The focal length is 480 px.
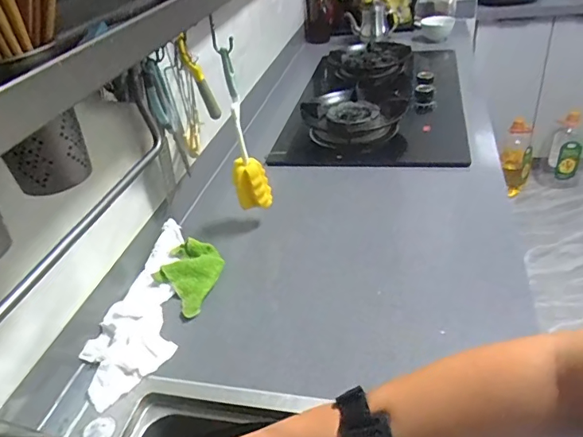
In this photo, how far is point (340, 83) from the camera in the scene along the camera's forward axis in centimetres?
133.9

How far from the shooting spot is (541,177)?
235.0 cm

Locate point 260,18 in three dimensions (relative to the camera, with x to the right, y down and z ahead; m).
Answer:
(-0.083, -0.536, 1.283)

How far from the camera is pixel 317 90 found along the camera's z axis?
1.33 metres

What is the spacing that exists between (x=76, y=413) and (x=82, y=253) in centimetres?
20.8

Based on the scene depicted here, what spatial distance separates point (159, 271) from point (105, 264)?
0.273 ft

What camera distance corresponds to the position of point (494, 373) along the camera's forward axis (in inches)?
12.27

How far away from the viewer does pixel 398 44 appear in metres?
1.45

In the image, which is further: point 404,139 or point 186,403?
point 404,139

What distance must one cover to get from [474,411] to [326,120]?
0.80m

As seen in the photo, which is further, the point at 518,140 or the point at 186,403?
the point at 518,140

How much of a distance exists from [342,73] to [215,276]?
0.79 metres

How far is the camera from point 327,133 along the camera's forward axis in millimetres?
1044

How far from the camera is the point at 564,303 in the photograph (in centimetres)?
166.6

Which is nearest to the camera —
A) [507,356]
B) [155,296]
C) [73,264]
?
[507,356]

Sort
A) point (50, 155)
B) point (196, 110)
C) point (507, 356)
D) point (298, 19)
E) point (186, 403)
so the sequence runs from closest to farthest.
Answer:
1. point (507, 356)
2. point (50, 155)
3. point (186, 403)
4. point (196, 110)
5. point (298, 19)

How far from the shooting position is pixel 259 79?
4.316 ft

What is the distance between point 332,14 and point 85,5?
0.98 m

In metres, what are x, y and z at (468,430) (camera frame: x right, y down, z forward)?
(0.116, 0.140, 0.315)

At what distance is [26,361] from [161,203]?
1.025 ft

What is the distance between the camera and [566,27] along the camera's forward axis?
79.98 inches

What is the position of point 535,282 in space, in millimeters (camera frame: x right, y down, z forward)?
(901, 236, 1767)

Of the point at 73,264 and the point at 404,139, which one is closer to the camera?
the point at 73,264
